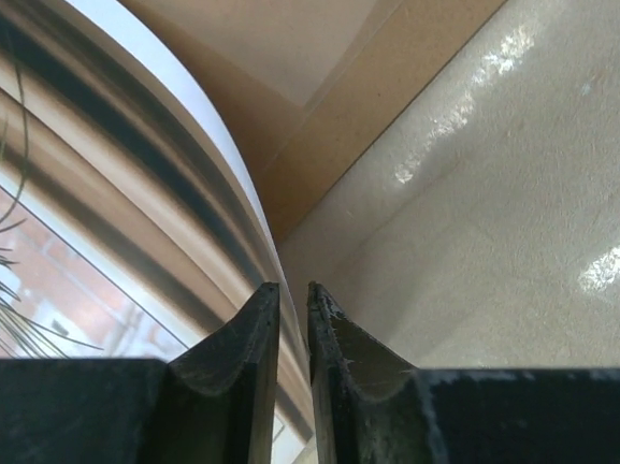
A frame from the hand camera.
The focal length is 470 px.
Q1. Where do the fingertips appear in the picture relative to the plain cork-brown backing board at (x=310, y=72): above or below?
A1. below

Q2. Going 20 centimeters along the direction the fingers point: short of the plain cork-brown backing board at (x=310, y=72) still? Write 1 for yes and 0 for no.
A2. 0

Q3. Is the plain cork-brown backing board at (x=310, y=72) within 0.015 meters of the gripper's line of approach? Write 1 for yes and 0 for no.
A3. 0

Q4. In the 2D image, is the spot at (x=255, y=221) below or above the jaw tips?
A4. above

